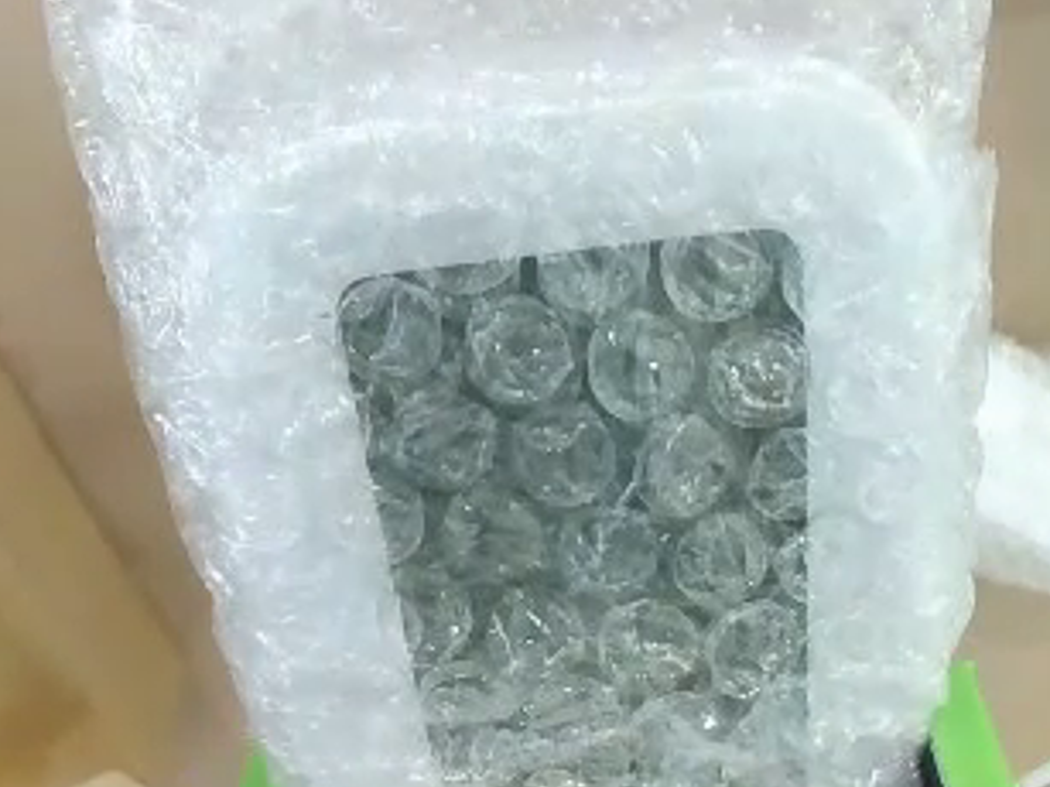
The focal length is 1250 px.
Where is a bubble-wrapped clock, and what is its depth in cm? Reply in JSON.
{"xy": [552, 278], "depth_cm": 10.1}
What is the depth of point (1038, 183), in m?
0.451
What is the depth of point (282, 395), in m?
0.102
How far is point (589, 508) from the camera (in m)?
0.110
